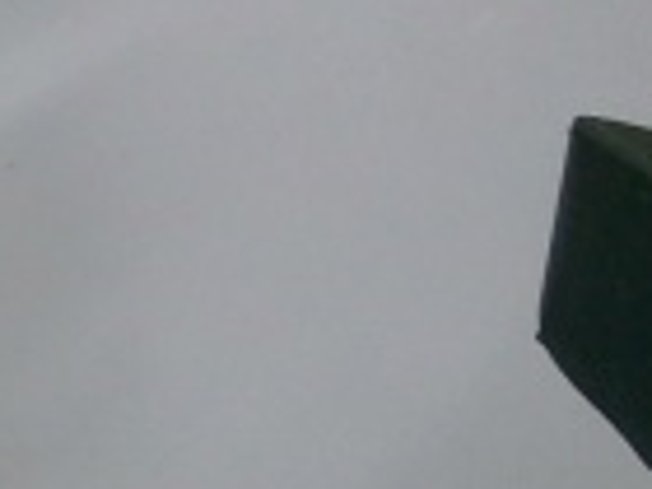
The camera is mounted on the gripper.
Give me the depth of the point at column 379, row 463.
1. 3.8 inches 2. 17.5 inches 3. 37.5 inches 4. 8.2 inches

4. 8.2 inches

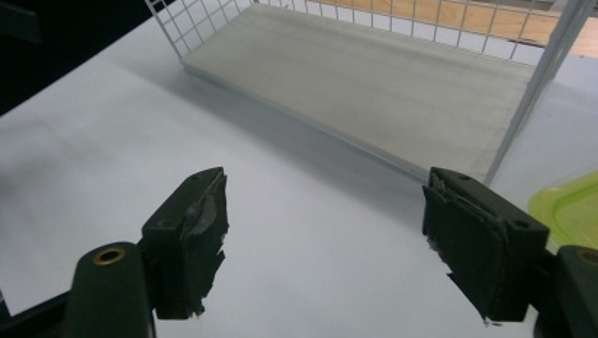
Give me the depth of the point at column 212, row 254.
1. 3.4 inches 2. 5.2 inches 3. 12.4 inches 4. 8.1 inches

1. 3.4 inches

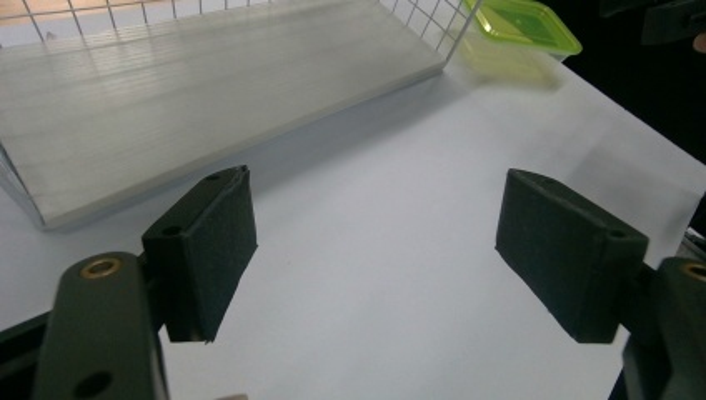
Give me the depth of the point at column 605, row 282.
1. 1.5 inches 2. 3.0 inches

2. 3.0 inches

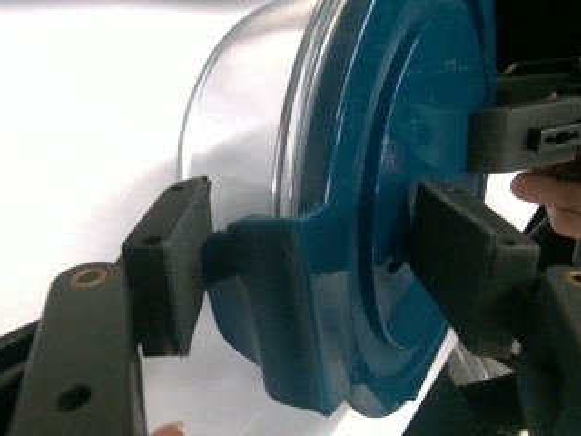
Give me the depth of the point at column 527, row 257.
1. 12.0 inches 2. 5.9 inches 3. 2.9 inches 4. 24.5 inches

3. 2.9 inches

